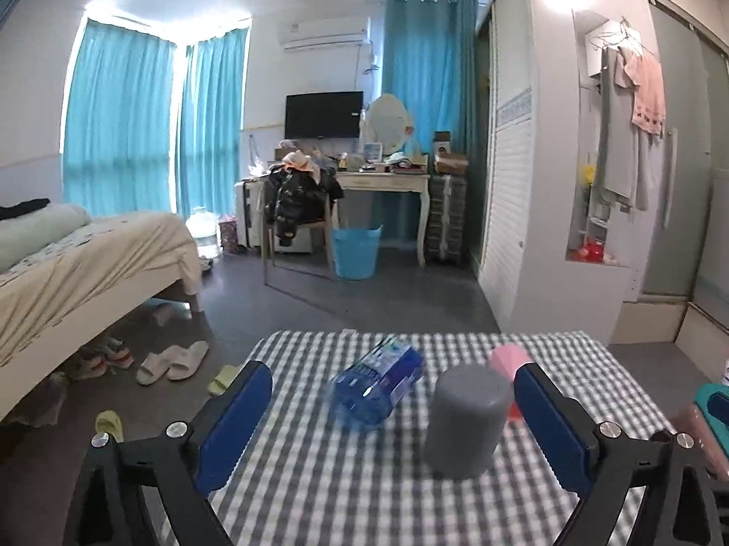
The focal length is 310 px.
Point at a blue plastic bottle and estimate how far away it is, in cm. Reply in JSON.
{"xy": [374, 384], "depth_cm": 29.5}
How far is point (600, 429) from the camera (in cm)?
6.3
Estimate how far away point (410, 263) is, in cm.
245.7
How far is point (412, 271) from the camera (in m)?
2.31
